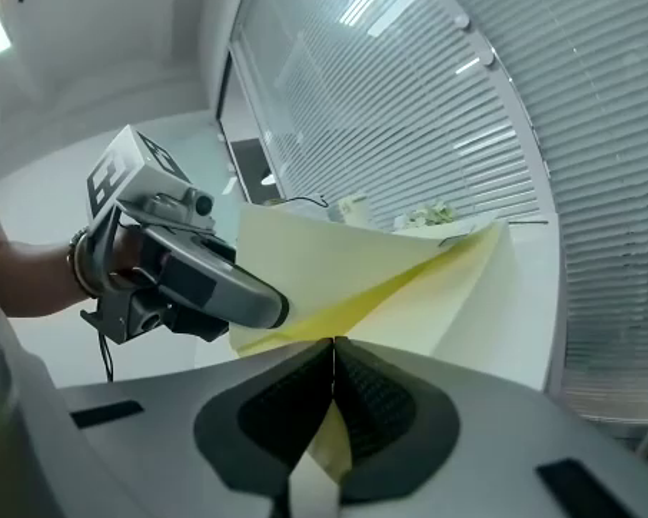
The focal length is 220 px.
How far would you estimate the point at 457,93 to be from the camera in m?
0.34

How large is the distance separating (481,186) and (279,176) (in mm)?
1048

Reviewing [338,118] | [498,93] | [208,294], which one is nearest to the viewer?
[208,294]

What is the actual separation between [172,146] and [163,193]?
2197mm

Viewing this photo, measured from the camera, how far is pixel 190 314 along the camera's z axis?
163mm

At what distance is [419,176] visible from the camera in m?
0.52

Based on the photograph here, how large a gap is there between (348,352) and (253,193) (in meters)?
2.05

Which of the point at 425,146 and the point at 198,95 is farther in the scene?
the point at 198,95

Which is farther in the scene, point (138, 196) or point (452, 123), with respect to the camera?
point (452, 123)

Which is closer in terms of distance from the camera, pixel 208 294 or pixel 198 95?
pixel 208 294

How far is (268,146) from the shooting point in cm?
114.9

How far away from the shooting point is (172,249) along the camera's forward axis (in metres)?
0.11

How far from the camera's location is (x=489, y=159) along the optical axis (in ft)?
1.19

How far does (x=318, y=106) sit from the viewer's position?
0.70 meters

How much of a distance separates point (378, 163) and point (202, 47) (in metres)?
2.43

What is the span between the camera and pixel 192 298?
0.383 ft

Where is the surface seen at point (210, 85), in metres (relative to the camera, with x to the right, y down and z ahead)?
(-1.095, -1.578, 1.513)

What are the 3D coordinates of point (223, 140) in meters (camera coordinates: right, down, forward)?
(-1.006, -1.130, 1.833)

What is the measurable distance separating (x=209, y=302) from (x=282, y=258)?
0.05 m

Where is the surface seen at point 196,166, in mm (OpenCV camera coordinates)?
(-1187, -815, 1725)

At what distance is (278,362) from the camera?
89 mm

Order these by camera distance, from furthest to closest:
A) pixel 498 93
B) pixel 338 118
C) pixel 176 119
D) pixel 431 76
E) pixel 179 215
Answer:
pixel 176 119, pixel 338 118, pixel 431 76, pixel 498 93, pixel 179 215

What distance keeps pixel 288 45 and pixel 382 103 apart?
0.61 meters
